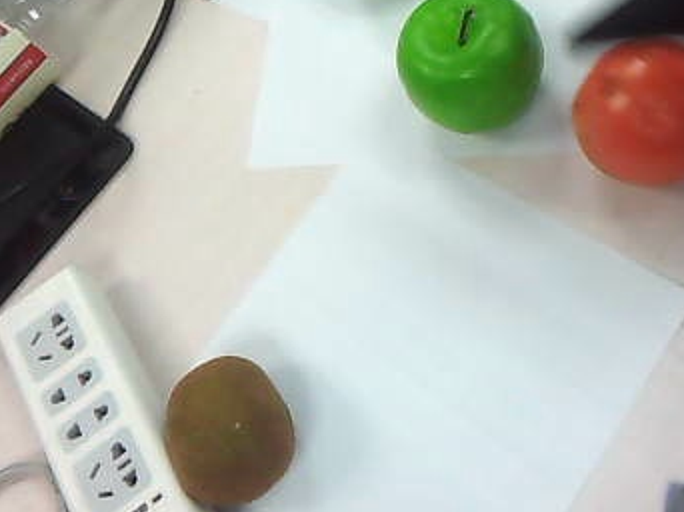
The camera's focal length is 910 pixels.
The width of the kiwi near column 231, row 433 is 6 cm.
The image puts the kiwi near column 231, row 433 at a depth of 43 cm.
